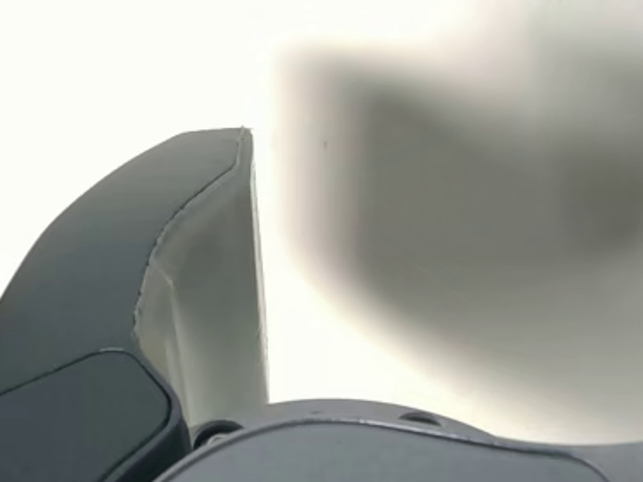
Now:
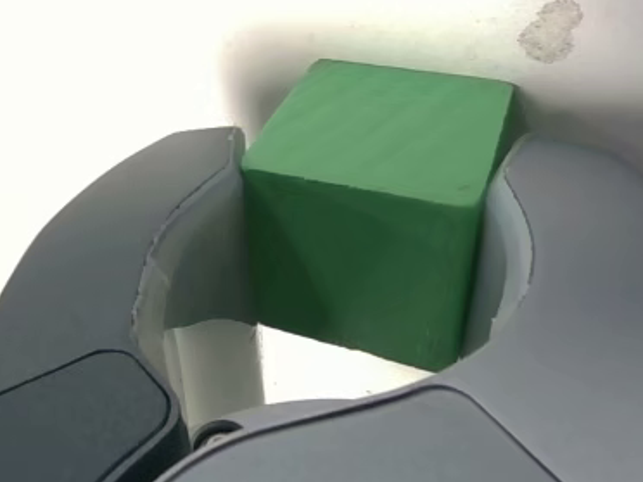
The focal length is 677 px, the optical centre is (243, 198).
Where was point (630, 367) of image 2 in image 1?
out of view
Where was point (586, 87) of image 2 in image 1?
out of view
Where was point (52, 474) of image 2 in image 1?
on the gripper
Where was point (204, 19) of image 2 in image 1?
out of view
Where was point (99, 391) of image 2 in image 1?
on the gripper
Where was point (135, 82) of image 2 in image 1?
out of view
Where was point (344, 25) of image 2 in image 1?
out of view
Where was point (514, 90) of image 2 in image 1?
out of view
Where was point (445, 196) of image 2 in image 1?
out of view
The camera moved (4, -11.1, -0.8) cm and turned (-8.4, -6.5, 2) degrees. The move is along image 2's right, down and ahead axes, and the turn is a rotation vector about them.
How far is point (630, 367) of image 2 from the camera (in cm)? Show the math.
Match in image 1: out of view, so can't triangulate
Depth ≈ 6.5 cm
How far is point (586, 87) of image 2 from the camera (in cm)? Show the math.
Match in image 1: out of view, so can't triangulate
Depth ≈ 12.0 cm
